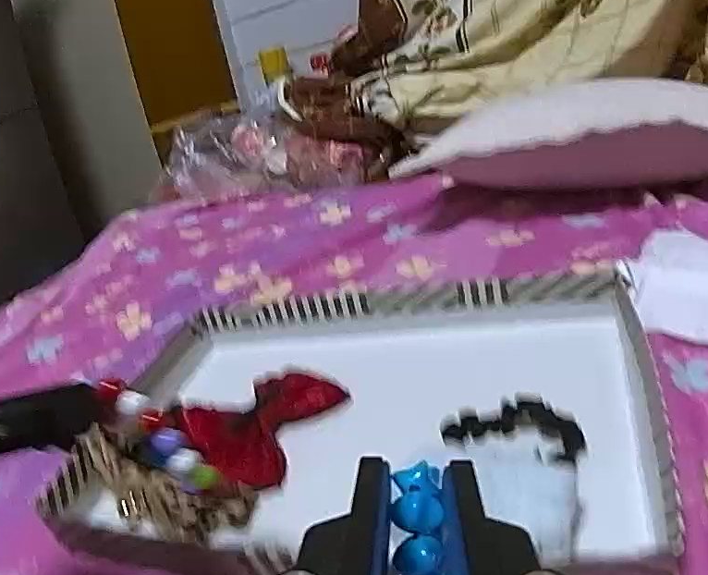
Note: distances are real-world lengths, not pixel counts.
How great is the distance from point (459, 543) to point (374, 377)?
0.285 meters

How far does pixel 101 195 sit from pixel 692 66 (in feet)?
5.695

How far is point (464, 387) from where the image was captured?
13.30 inches

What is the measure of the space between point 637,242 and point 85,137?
5.758 ft

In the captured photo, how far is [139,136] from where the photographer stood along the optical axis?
160.2 centimetres

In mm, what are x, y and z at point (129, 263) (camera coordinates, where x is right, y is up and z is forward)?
(-319, 38, 762)

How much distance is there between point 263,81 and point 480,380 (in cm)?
119.4

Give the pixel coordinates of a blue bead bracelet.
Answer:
(419, 558)

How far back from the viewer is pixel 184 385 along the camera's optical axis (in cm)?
42.3

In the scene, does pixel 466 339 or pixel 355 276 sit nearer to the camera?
pixel 466 339

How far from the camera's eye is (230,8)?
4.233 feet

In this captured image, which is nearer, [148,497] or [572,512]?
[572,512]

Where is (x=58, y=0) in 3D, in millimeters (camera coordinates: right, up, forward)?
(-984, 951, 1504)

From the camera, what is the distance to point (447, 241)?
559mm

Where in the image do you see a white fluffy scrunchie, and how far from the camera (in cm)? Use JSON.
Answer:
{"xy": [534, 494], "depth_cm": 20.7}

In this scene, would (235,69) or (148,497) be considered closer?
(148,497)

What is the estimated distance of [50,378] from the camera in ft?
1.661

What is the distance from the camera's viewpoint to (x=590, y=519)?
0.732 feet

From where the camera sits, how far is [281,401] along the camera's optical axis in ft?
1.140
